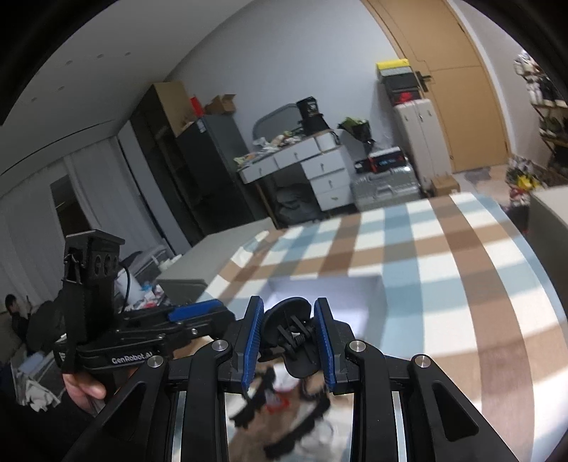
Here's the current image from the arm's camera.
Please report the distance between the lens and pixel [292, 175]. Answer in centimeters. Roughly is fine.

Approximately 224 centimeters.

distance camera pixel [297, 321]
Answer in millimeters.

I'd estimate 119 millimeters.

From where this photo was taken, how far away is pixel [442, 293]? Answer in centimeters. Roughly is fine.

Depth: 24 centimeters.

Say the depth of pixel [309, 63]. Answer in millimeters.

About 1554 millimeters from the camera.

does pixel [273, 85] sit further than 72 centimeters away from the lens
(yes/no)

Yes

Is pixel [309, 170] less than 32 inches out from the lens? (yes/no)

No

